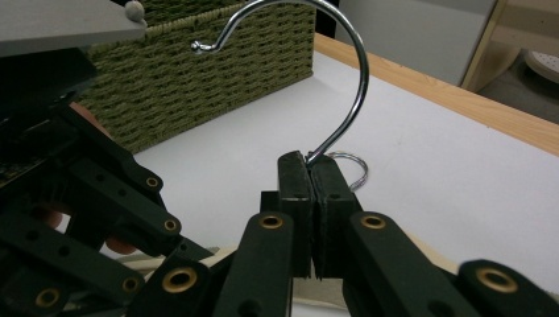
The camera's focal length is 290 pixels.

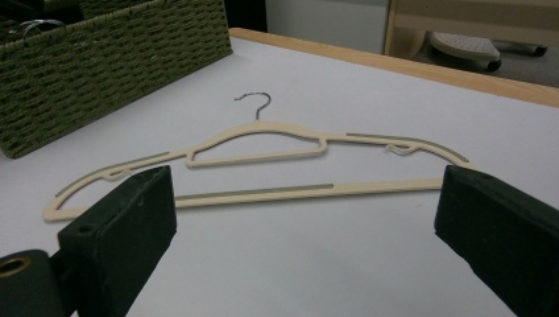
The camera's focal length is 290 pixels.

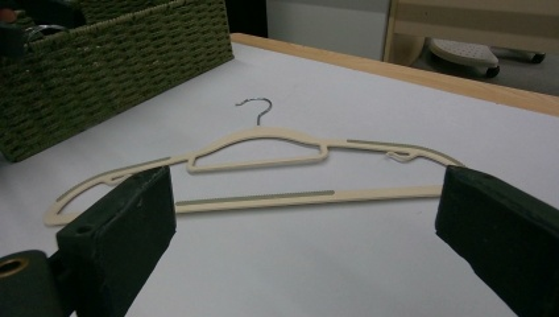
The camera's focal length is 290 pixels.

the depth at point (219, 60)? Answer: Close to 523 millimeters.
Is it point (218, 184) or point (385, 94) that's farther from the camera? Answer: It would be point (385, 94).
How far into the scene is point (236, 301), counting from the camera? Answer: 200 millimeters from the camera.
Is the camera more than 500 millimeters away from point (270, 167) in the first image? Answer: No.
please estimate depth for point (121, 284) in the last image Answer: I'd estimate 65 millimeters.
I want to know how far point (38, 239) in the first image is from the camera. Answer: Looks like 98 millimeters.
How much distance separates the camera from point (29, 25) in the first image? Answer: Estimated at 80 millimeters.
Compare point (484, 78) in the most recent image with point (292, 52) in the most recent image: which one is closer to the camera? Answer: That's point (292, 52) in the most recent image.
